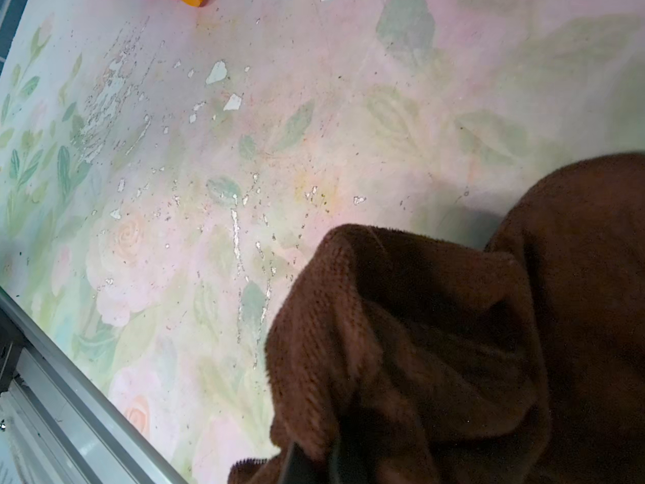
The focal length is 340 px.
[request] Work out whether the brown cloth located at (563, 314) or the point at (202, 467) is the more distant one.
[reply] the point at (202, 467)
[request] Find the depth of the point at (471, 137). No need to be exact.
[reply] 0.17 m
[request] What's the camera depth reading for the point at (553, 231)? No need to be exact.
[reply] 0.13 m
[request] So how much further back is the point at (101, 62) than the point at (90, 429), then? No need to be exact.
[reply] 0.09 m
